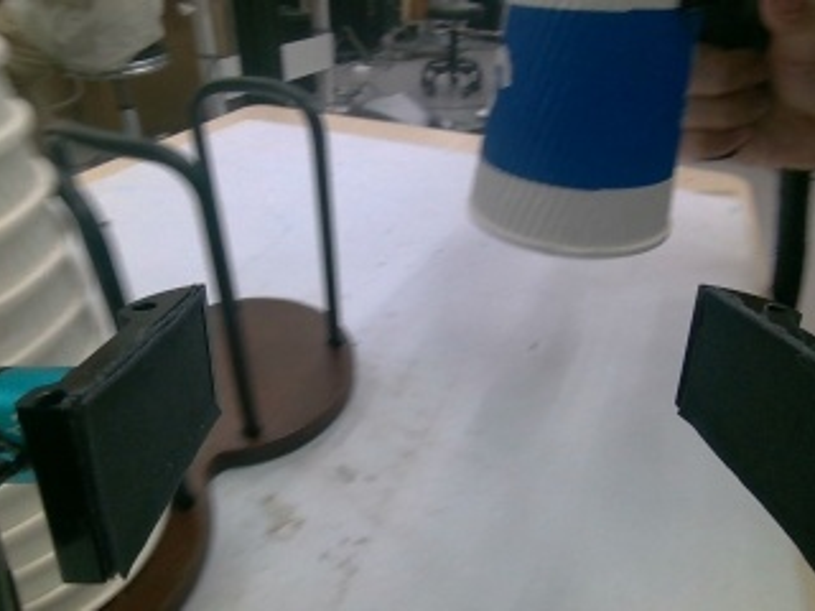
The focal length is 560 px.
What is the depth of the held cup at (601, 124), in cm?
18.4
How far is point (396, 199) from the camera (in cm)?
44.4
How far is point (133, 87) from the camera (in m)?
1.936
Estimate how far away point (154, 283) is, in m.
0.338
